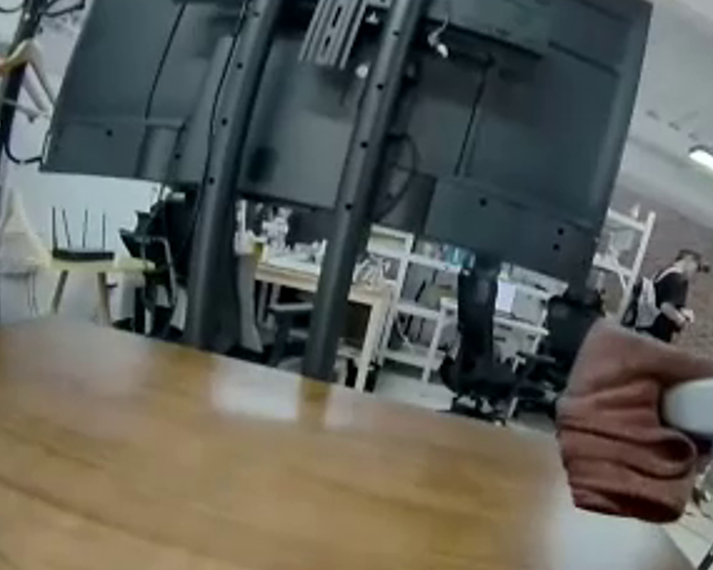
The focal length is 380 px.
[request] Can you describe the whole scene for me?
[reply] A shiny wooden tabletop fills the foreground, with a reddish-brown cloth held at the right and the back of a large dark screen on a stand rising behind the table. Beyond it is a cluttered workspace with desks, black office chairs and white shelving. A person in dark clothes with a bag on their back stands at the far right.
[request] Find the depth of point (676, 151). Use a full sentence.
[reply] Relative to the camera, point (676, 151) sits at a depth of 271.5 centimeters.
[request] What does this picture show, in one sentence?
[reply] It shows a bunched brownish cloth over a glossy wooden table, with the back of a big screen and a busy workshop or office behind it.
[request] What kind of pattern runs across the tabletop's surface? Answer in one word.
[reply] Woodgrain
